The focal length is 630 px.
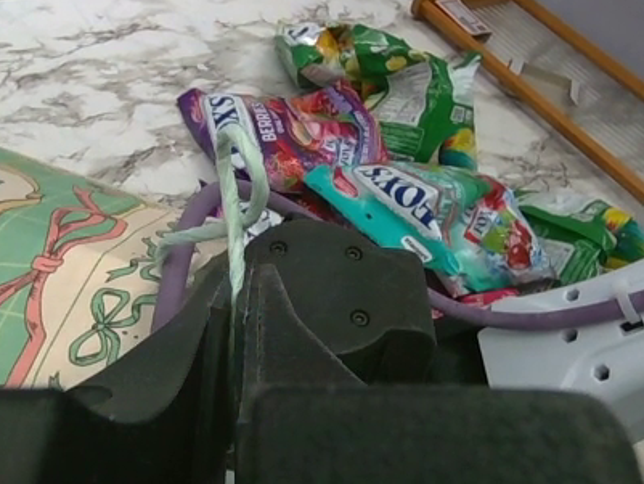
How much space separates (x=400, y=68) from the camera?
53.5 centimetres

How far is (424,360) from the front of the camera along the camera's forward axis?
216mm

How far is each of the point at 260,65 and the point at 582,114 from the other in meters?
0.361

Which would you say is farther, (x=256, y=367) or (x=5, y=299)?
(x=5, y=299)

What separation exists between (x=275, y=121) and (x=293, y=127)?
0.59 inches

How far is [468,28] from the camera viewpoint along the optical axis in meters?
0.718

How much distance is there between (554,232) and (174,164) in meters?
0.291

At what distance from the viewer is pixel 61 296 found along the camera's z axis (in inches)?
8.42

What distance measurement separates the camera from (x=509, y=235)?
17.55 inches

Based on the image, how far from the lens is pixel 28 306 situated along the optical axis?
8.29 inches

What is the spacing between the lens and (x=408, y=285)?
0.720 feet

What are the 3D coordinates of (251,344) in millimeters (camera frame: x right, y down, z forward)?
(-11, 15, 94)

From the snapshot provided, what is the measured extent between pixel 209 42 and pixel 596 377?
484 millimetres

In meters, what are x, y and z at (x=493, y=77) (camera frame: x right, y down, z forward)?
(0.191, -0.183, 0.707)

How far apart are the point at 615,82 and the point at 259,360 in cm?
78.2

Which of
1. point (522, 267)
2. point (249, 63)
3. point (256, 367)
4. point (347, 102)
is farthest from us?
point (249, 63)

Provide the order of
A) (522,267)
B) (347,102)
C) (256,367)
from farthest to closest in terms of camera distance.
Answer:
(347,102)
(522,267)
(256,367)

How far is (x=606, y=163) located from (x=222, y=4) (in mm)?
420

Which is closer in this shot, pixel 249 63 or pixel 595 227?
pixel 595 227

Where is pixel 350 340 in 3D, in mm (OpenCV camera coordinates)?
(9, 30, 201)

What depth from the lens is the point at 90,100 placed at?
504 mm

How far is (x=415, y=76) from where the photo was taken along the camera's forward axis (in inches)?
20.91

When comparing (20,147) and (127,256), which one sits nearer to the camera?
(127,256)
